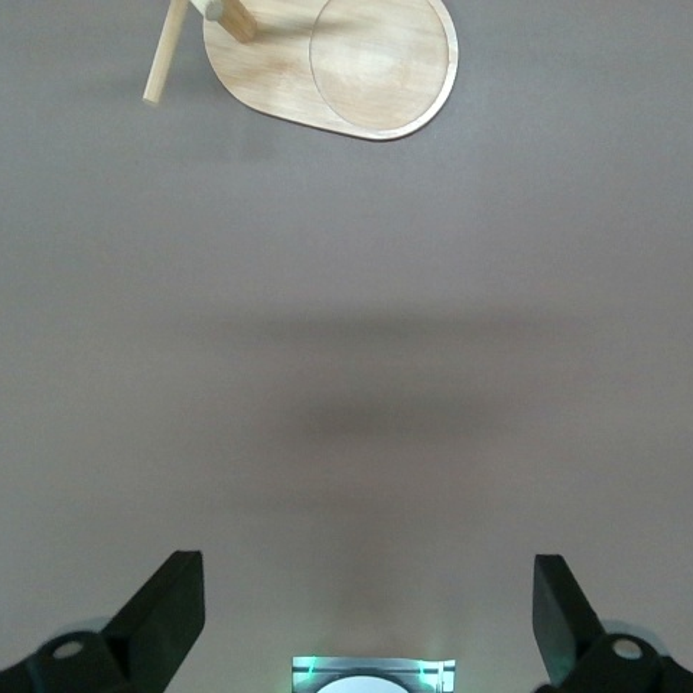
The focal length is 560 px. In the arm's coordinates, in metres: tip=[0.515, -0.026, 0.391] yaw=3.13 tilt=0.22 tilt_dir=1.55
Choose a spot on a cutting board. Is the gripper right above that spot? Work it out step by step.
Cutting board: at (354, 68)
Spot straight below the gripper: (395, 291)
Offset right in the picture ≈ -0.031 m
Offset up in the picture ≈ 0.197 m
Picture right, in the arm's axes = (cos(yaw), sin(yaw)) = (cos(3.13), sin(3.13)) = (-1.000, 0.012)
Picture up, in the arm's axes = (-sin(yaw), cos(yaw)) = (-0.012, -1.000)
Move = offset right × picture right + offset up × picture up = -0.031 × (-1.000, 0.012) + 0.197 × (-0.012, -1.000) = (0.029, -0.197) m
New position = tip + move = (0.515, -0.026) + (0.029, -0.197) = (0.544, -0.223) m
Length of the move = √(0.029² + (-0.197)²) = 0.199 m
Lined up (within 0.02 m)? 0.199 ≥ 0.02, so no
